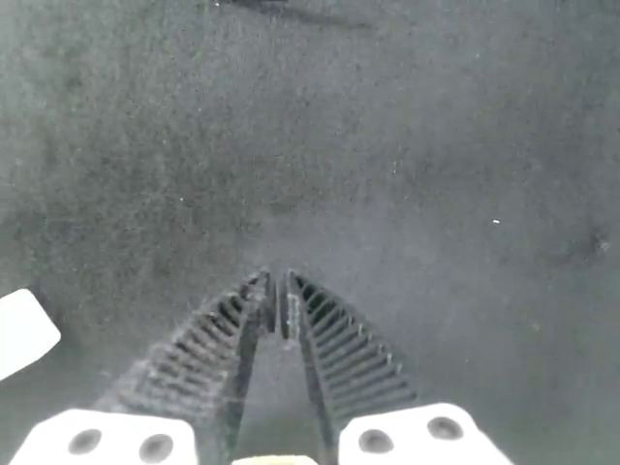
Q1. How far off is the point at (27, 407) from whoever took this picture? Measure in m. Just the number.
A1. 0.207

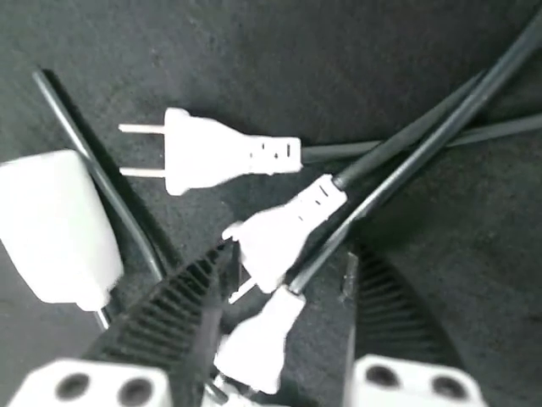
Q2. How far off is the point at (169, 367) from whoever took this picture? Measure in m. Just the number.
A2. 0.082

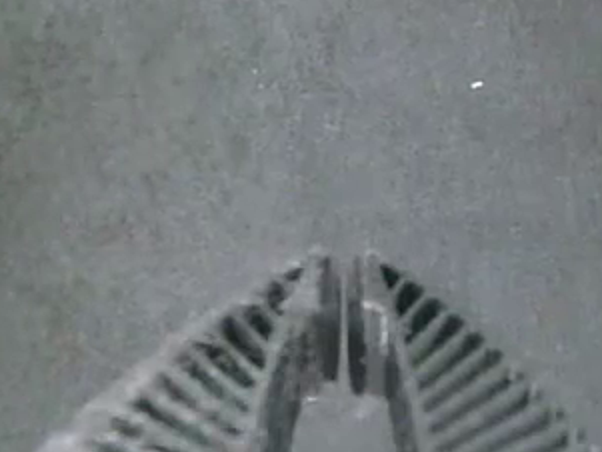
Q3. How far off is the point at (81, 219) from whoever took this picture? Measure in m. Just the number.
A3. 0.229

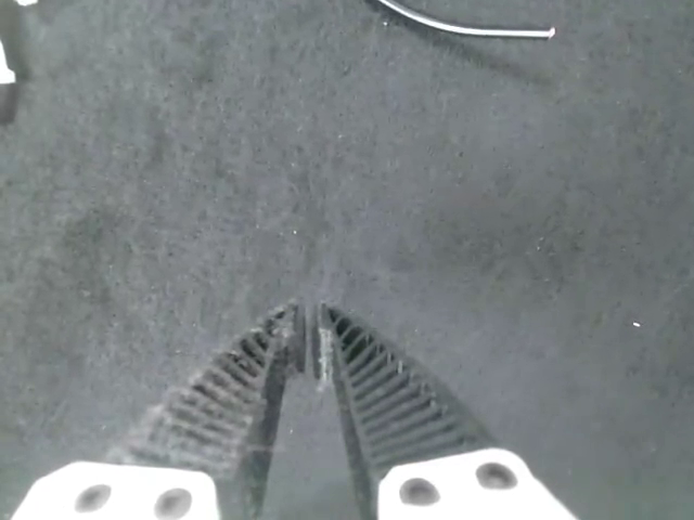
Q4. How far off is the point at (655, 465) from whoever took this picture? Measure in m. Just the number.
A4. 0.208

